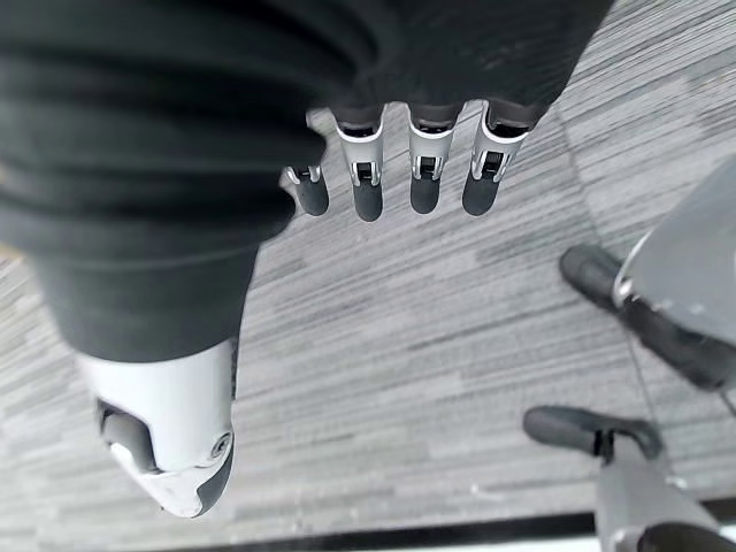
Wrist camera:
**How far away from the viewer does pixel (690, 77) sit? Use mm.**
467 mm

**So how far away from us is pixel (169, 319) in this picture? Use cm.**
6.8 cm

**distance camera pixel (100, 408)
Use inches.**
4.0 in

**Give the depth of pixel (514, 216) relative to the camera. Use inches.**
22.5 in

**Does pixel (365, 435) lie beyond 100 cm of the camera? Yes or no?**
no

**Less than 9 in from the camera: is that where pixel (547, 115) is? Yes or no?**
no

